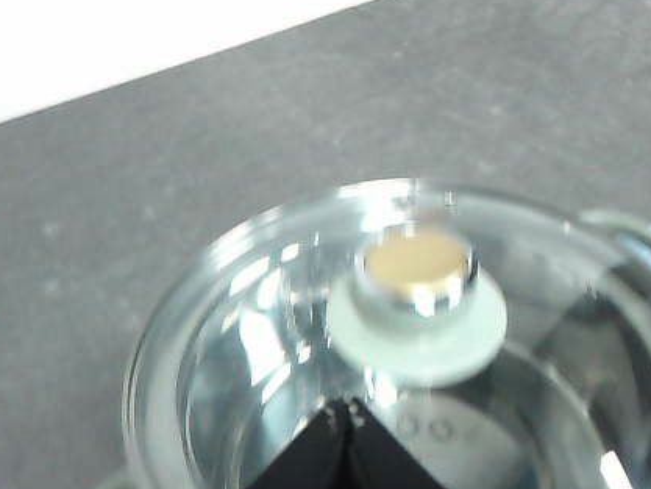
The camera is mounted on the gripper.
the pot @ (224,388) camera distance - 0.335 m
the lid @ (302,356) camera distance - 0.370 m
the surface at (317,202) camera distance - 0.379 m
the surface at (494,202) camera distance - 0.370 m
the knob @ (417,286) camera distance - 0.249 m
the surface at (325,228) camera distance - 0.372 m
